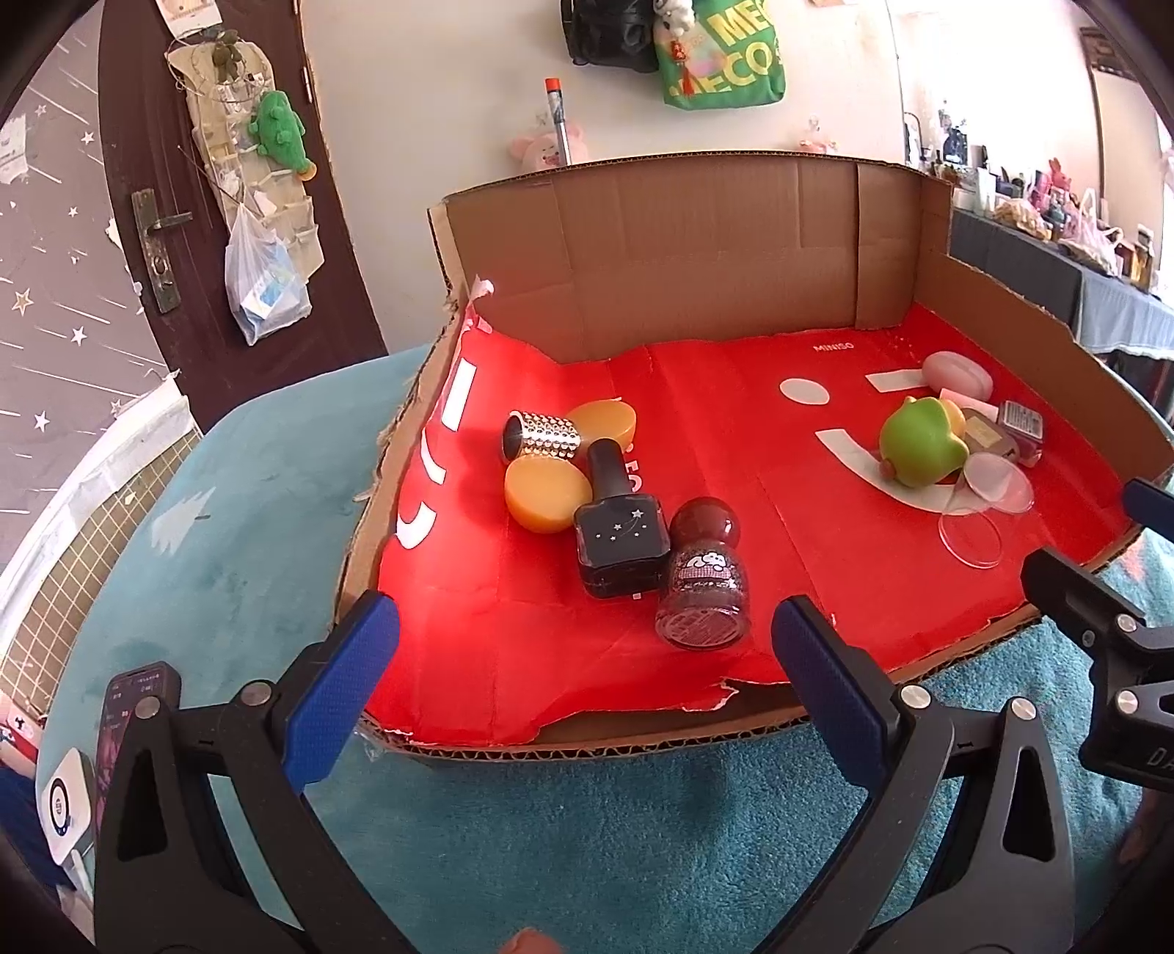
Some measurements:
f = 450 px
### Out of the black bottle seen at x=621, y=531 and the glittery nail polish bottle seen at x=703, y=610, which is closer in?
The glittery nail polish bottle.

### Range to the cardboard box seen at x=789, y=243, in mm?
262mm.

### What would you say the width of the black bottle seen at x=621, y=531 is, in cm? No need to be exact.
3cm.

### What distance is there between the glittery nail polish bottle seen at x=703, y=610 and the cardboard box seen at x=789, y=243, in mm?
262mm.

